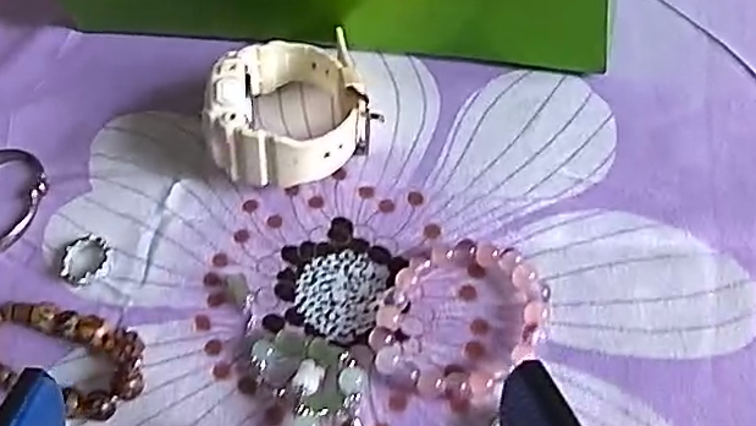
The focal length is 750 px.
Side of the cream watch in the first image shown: left.
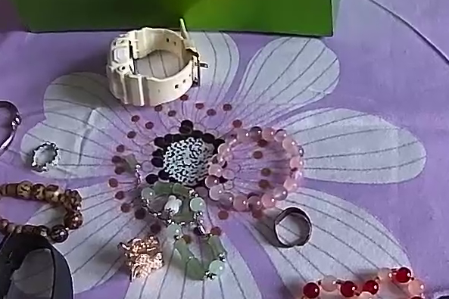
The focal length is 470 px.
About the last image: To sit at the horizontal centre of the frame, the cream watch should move right.
